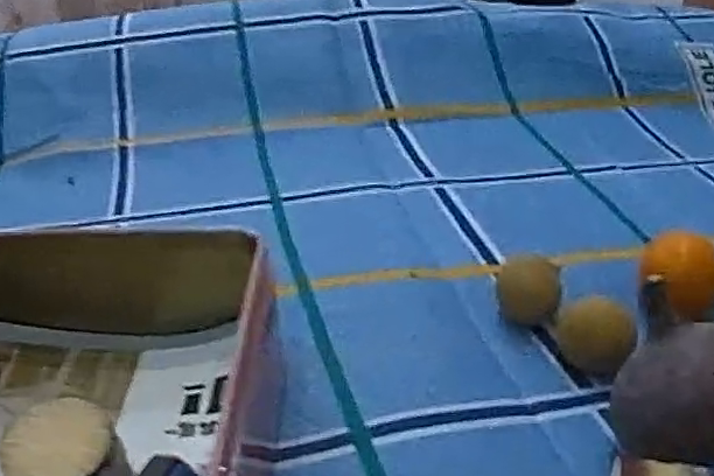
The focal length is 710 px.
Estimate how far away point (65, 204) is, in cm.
32.2
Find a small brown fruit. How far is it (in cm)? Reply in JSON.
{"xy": [596, 330], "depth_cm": 23.2}
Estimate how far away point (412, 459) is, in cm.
20.2
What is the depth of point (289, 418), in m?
0.214
